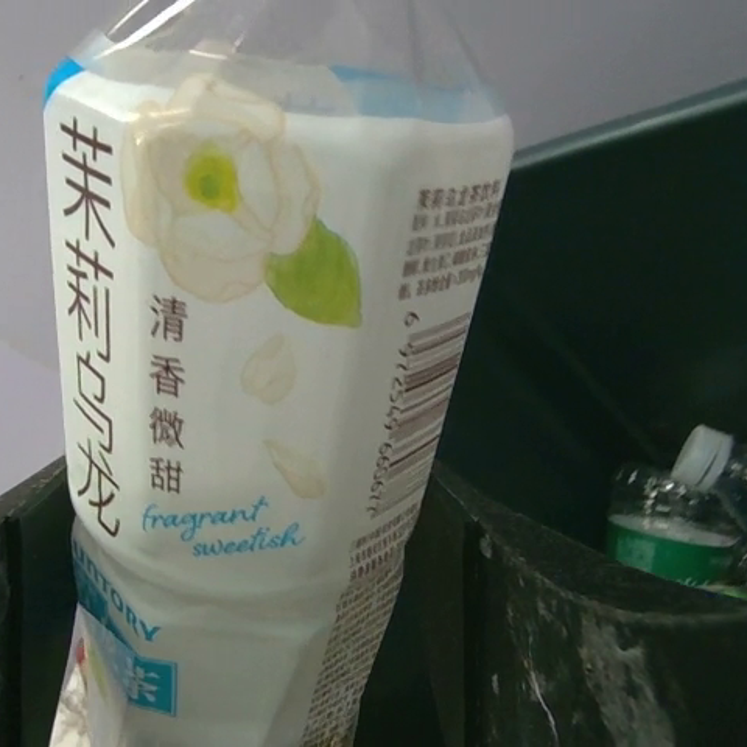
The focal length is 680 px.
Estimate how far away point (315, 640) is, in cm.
10.5
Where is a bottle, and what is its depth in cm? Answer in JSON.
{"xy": [280, 131], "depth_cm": 6.7}
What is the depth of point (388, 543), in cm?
10.6
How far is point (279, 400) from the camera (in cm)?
8.2
